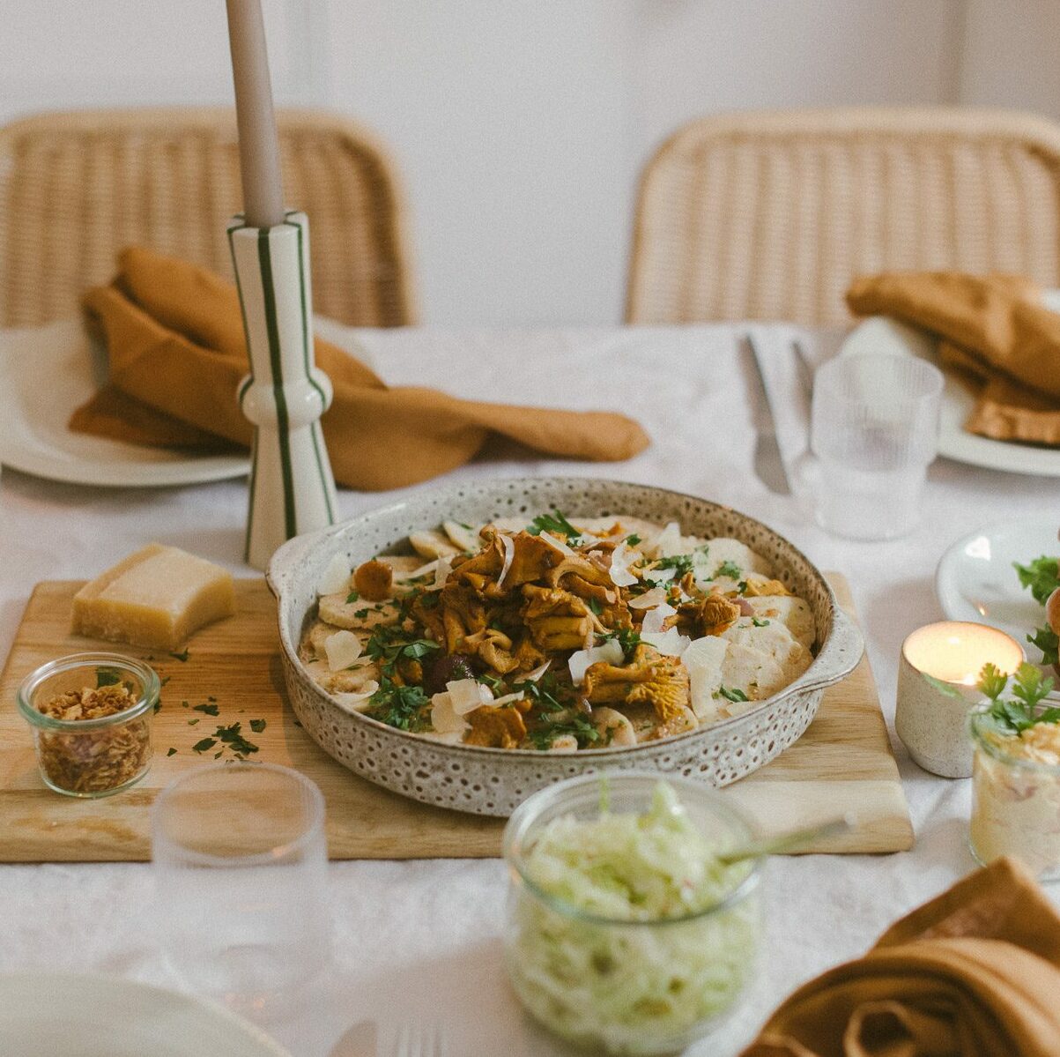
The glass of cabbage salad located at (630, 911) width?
~11.1 centimeters
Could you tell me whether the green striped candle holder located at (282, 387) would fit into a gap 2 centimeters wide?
No
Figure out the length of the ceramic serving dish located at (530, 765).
~27.7 centimeters
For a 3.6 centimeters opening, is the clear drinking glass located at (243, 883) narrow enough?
No
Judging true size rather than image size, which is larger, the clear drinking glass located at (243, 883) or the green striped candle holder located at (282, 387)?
The green striped candle holder
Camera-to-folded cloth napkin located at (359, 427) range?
~128.4 centimeters
